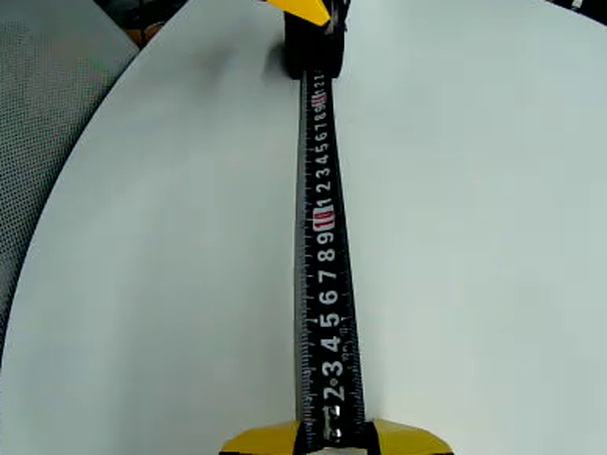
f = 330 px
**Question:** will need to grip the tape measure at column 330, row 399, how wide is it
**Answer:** Around 2.2 centimeters.

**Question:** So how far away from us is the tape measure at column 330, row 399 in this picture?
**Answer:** Around 11.7 centimeters.

